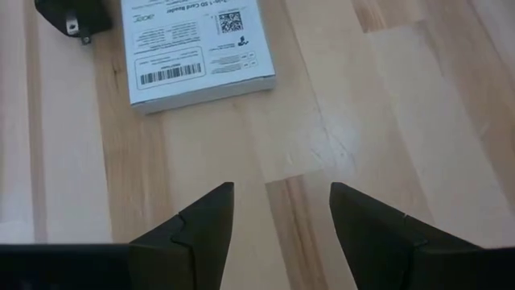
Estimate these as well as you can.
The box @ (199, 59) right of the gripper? no
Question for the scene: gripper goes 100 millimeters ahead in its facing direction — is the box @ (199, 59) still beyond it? no
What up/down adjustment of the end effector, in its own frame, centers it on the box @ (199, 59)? up: 50 millimeters
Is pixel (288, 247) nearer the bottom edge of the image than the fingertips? yes
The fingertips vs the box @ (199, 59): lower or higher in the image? lower
